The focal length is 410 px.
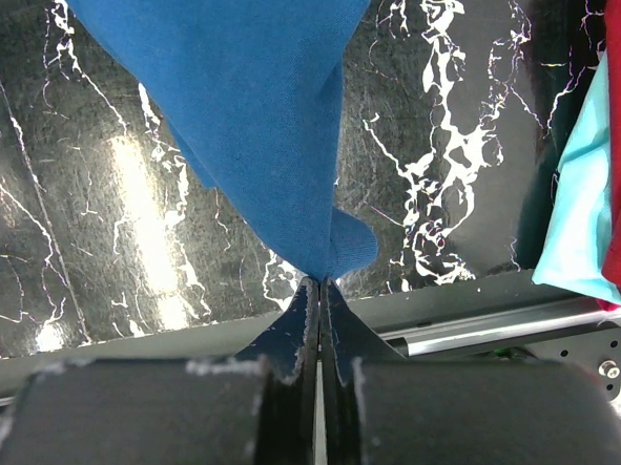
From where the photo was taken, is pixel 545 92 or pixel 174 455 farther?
pixel 545 92

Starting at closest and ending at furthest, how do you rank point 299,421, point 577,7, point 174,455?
1. point 174,455
2. point 299,421
3. point 577,7

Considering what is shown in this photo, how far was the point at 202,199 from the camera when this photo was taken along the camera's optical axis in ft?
0.865

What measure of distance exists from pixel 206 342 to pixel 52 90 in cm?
18.6

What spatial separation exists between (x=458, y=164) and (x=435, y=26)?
85 millimetres

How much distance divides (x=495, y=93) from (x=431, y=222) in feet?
0.296

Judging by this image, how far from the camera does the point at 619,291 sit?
262 mm

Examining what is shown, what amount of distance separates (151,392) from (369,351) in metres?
0.057

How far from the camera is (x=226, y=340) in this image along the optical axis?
29.7cm

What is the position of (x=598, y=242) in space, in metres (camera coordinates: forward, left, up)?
(0.260, -0.188, -0.007)

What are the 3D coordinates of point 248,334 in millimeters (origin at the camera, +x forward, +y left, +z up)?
(295, 44, -73)

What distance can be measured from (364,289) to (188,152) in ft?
0.482

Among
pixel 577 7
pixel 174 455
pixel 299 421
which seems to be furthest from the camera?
pixel 577 7

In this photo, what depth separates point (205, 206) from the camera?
26.5 centimetres

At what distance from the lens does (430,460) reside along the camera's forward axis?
0.029 metres

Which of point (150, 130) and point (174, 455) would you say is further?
point (150, 130)

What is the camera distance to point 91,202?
260 mm

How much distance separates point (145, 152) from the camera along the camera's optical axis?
0.830ft

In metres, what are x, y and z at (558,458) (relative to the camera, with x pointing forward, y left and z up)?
(0.028, -0.018, -0.016)

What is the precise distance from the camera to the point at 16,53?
0.233 m

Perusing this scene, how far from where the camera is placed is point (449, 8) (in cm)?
23.9

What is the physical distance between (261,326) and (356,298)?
7.1 cm

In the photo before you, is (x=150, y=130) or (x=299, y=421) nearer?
(x=299, y=421)
